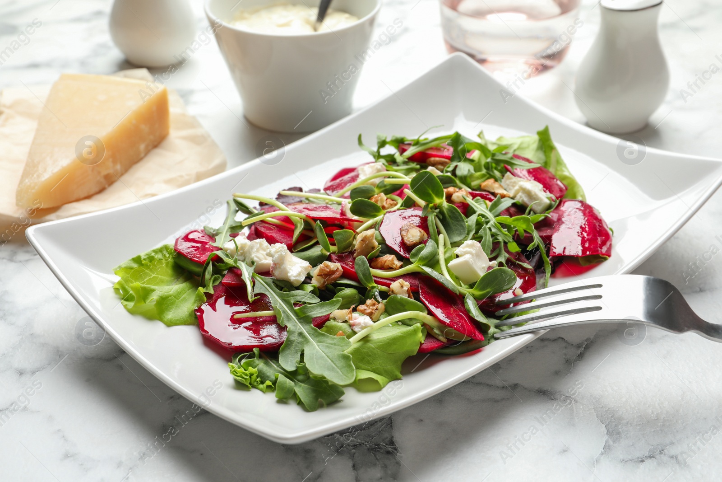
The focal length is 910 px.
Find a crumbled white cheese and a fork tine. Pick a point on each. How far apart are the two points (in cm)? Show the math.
Crumbled white cheese: pixel (526, 192), depth ≈ 47.7 cm
Fork tine: pixel (547, 315), depth ≈ 40.7 cm
Offset across the image ≈ 5.9 cm
Depth offset = 47.7 − 40.7 = 7.0 cm
Distance = √(offset across the image² + depth offset²) = √(5.9² + 7.0²) = 9.2 cm
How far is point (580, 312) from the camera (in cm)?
40.7
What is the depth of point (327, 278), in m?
0.427
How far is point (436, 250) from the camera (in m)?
0.430
